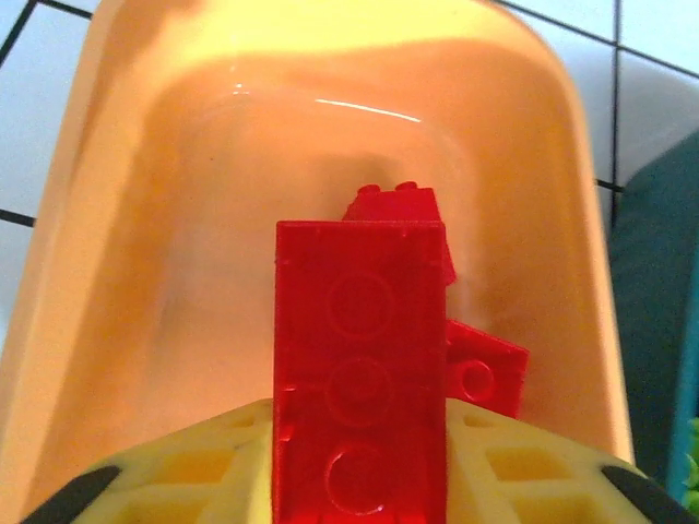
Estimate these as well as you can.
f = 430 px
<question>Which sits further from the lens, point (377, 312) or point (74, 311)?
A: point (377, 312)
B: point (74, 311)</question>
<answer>B</answer>
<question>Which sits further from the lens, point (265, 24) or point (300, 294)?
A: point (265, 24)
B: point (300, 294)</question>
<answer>A</answer>
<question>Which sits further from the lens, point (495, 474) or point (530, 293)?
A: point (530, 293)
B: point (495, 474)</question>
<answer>A</answer>
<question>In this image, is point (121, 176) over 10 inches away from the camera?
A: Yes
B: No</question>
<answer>B</answer>
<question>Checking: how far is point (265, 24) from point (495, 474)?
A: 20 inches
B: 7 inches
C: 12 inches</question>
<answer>B</answer>
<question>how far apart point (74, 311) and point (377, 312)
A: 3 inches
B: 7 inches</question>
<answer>A</answer>
